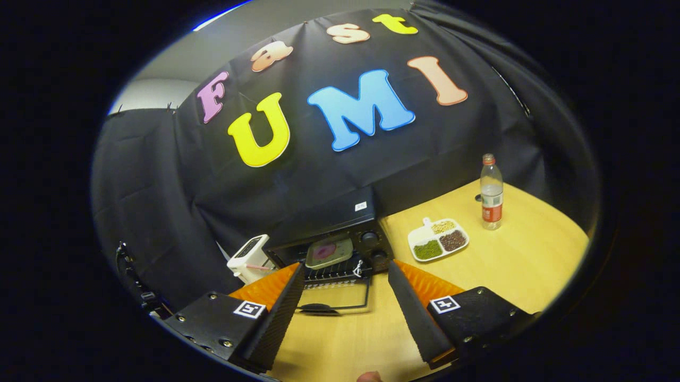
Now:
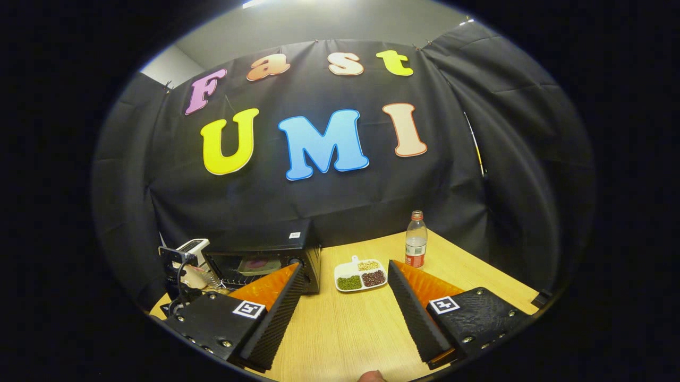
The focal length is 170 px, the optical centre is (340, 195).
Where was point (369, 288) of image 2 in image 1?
[451, 253]
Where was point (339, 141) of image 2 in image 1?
[377, 101]
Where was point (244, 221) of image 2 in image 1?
[301, 205]
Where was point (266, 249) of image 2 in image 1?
[333, 229]
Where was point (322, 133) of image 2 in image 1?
[356, 97]
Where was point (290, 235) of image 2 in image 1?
[355, 208]
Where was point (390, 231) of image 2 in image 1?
[455, 184]
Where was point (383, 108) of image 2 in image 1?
[408, 63]
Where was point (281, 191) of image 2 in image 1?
[331, 165]
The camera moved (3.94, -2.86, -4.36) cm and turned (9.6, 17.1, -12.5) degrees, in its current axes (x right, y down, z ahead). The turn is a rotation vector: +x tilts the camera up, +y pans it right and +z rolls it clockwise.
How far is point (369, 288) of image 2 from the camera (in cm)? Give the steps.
Match in image 1: (451, 253)
Lens distortion: too large to triangulate
Depth by eye ≈ 39.3 cm
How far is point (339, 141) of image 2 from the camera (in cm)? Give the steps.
Match in image 1: (377, 101)
Lens distortion: too large to triangulate
Depth by eye ≈ 64.1 cm
